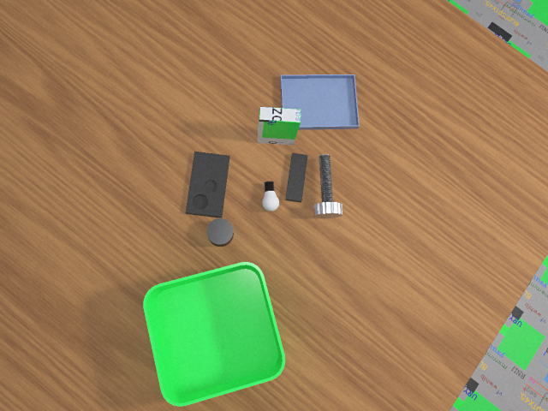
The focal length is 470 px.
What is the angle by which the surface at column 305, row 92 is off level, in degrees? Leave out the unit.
0
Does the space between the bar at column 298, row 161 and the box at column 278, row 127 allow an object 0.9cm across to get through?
Yep.
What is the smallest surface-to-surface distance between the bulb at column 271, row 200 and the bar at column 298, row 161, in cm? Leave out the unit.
1.3
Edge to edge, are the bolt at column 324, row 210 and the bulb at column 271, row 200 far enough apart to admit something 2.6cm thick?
Yep.
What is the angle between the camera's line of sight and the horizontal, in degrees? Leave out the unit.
77
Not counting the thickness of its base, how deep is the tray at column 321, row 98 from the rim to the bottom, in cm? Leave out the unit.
1.1
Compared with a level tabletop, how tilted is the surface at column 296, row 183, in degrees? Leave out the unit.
0
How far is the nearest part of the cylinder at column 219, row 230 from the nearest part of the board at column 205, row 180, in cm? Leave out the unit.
0.6
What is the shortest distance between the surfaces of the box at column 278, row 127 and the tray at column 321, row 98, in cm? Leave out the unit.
0.5
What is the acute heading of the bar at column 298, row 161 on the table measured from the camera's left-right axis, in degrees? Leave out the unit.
82
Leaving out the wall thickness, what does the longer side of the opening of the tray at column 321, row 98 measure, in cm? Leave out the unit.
13.0
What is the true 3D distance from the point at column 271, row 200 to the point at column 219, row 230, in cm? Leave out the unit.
9.7
